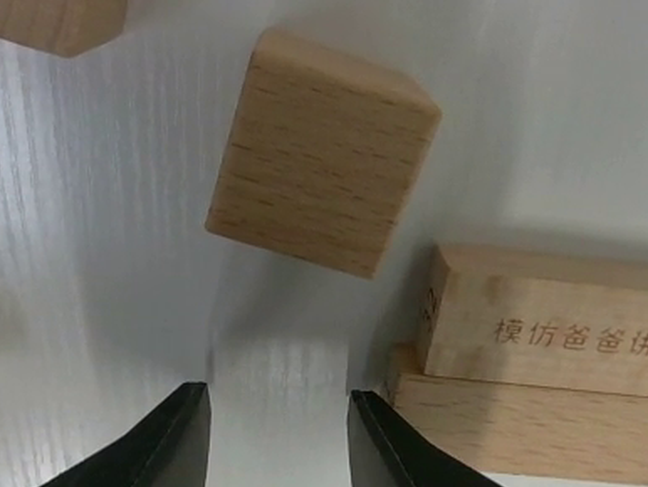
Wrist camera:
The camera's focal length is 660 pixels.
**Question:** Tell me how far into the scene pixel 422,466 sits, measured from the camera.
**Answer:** 3.7 inches

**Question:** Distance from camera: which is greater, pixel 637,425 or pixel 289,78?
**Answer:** pixel 637,425

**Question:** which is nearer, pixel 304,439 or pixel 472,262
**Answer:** pixel 472,262

